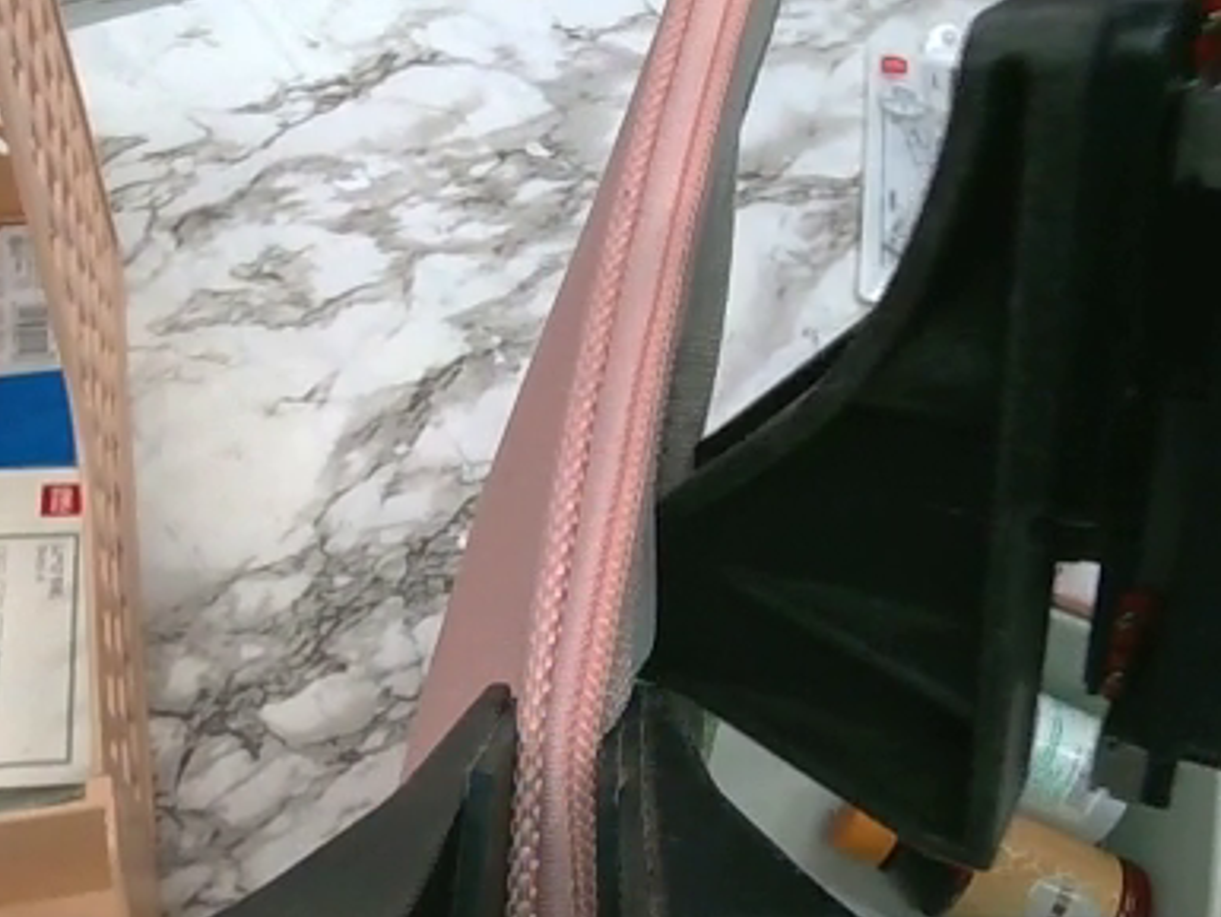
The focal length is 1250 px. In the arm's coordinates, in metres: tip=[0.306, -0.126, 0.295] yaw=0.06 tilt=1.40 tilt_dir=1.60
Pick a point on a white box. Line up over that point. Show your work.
White box: at (1, 639)
Where the gripper would land: (569, 713)
Error right in the image ~ -0.143 m
Error up in the image ~ 0.110 m
Image right, in the arm's axes = (cos(yaw), sin(yaw)) = (cos(0.06), sin(0.06)) = (0.998, 0.060)
Image up, in the arm's axes = (-sin(yaw), cos(yaw)) = (-0.060, 0.998)
Move = error right * image right + error up * image up = -0.143 * (0.998, 0.060) + 0.110 * (-0.060, 0.998) = (-0.149, 0.101) m
Target = tip + move = (0.306, -0.126) + (-0.149, 0.101) = (0.157, -0.025) m
Length of the move = sqrt((-0.149)**2 + 0.101**2) = 0.180 m
Lined up to begin with (within 0.02 m)? 0.180 >= 0.02, so no
